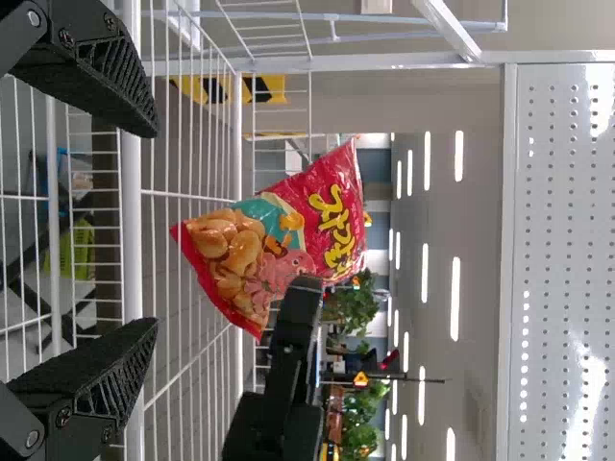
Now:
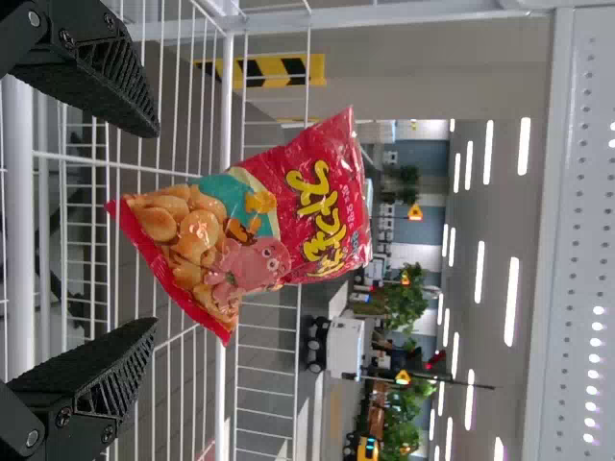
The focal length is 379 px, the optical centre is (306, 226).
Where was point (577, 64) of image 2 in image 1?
[521, 106]
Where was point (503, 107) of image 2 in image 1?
[441, 121]
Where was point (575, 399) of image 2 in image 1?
[533, 364]
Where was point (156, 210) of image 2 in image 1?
[210, 232]
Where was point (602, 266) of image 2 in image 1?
[547, 260]
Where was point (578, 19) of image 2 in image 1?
[520, 73]
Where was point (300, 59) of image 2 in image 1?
[261, 78]
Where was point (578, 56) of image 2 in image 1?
[521, 99]
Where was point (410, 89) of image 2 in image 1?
[364, 107]
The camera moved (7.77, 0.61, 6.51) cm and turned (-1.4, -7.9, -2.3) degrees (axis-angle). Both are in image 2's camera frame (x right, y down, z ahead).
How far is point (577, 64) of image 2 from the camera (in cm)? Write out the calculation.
Match in image 1: (521, 106)
Lens distortion: small
Corrected for the turn = (521, 106) rotated by (1.4, 7.9, 2.3) degrees = (604, 94)
Shift in y = 94 − 64 = 30 px
Pixels from centre = 94 − 226 = -132 px
Depth = (focal length × move down − pixels from centre × move ahead) ÷ shift = (379 × 0.61 − (-132) × 6.51) ÷ 30 = (231.19 − (-859.32)) ÷ 30 = 1090.51 ÷ 30 = 36.4 cm
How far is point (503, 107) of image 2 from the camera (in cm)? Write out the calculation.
Match in image 1: (441, 121)
Lens distortion: small
Corrected for the turn = (441, 121) rotated by (1.4, 7.9, 2.3) degrees = (509, 111)
Shift in x = 509 − 503 = 6 px, too small to triangulate
Estimated depth ≈ 177.7 cm
